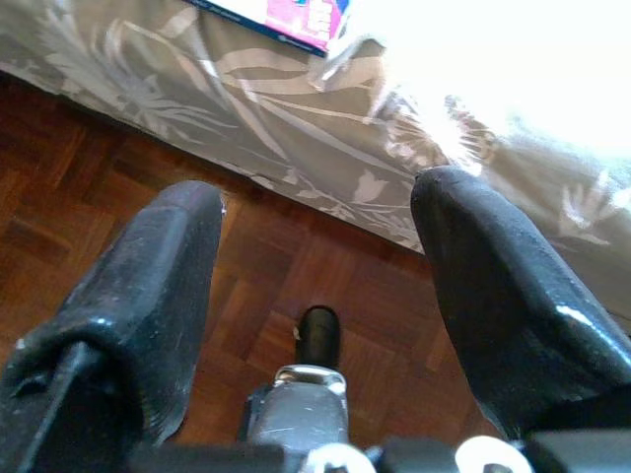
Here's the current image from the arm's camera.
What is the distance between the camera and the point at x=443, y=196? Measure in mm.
83 millimetres.
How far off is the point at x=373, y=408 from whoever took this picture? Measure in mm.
685 millimetres.
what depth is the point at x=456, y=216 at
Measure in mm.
77 millimetres.
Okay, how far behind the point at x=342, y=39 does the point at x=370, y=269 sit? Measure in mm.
417 millimetres.
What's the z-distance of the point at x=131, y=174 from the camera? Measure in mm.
715 millimetres.
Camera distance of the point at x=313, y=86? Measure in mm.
300 millimetres.
